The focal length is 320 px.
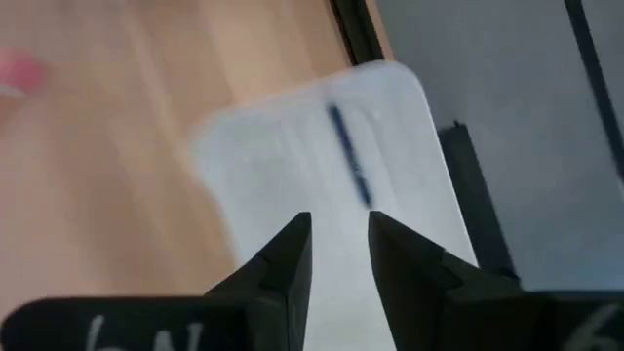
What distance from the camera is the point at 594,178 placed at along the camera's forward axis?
1135 mm

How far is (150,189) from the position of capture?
242mm

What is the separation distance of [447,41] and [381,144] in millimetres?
986

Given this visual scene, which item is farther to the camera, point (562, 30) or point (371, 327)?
point (562, 30)

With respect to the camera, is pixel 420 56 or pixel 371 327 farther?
pixel 420 56

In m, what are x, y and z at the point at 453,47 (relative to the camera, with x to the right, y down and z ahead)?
(0.474, -0.427, 1.056)

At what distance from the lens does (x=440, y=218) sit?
211mm

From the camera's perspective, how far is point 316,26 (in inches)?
10.09

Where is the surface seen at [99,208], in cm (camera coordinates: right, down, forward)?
(-16.1, 2.5, 23.7)

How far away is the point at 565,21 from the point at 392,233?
1463mm

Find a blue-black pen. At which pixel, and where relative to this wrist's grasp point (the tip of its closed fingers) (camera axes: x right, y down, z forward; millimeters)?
(351, 164), offset (21, -27, 149)

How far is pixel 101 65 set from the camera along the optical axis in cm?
23.5

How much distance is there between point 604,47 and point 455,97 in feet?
2.130

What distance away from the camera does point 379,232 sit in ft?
0.311

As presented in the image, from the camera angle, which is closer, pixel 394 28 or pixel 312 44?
pixel 312 44

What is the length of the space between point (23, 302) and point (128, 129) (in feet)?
0.484

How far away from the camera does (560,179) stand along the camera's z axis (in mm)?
1114

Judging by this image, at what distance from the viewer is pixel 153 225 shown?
0.795ft
